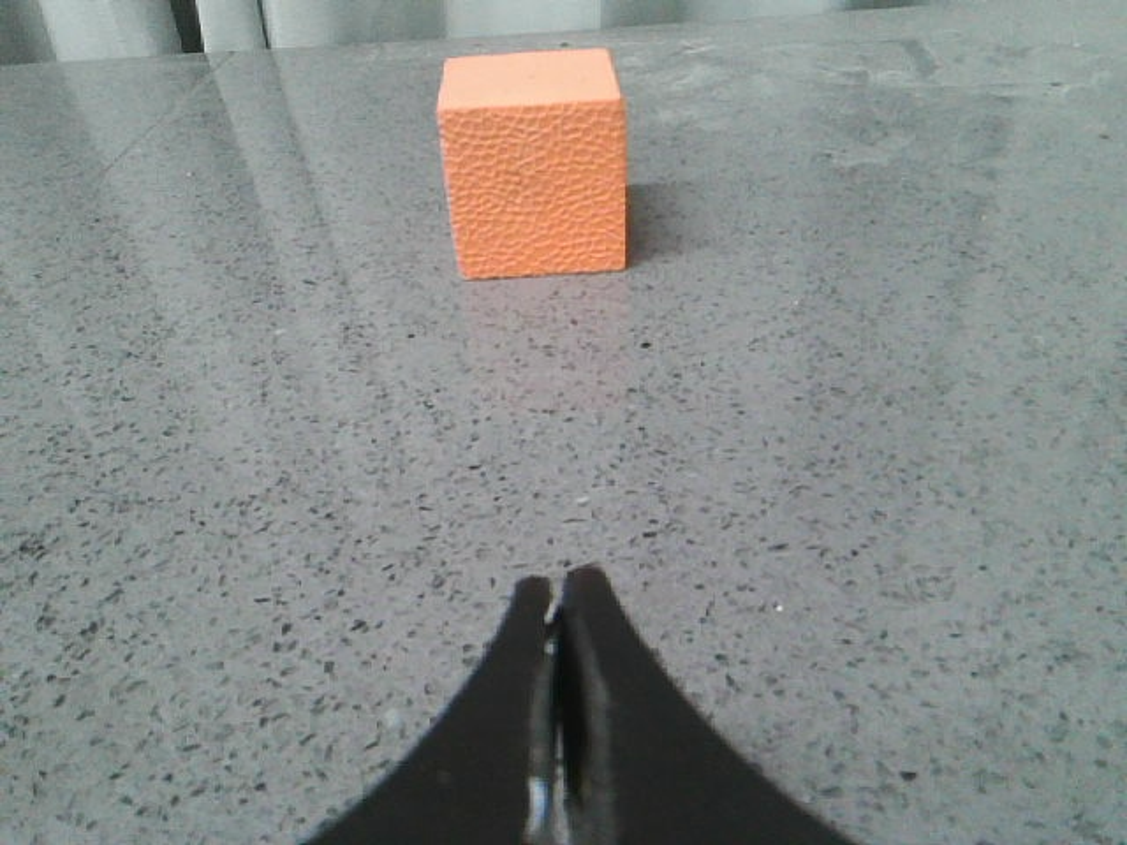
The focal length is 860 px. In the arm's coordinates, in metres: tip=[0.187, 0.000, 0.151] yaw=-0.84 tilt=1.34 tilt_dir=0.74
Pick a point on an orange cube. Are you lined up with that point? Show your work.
Orange cube: at (532, 162)
Going straight down, the gripper lands at: (598, 838)
Offset right in the image ≈ -0.010 m
Offset up in the image ≈ 0.198 m
Image right, in the arm's axes = (cos(yaw), sin(yaw)) = (cos(-0.84), sin(-0.84)) = (0.667, -0.745)
Image up, in the arm's axes = (-sin(yaw), cos(yaw)) = (0.745, 0.667)
Move = offset right × image right + offset up × image up = -0.010 × (0.667, -0.745) + 0.198 × (0.745, 0.667) = (0.141, 0.140) m
New position = tip + move = (0.187, 0.000) + (0.141, 0.140) = (0.328, 0.140) m
Distance to move = √(0.141² + 0.140²) = 0.199 m
Lined up (within 0.02 m)? 0.199 ≥ 0.02, so no
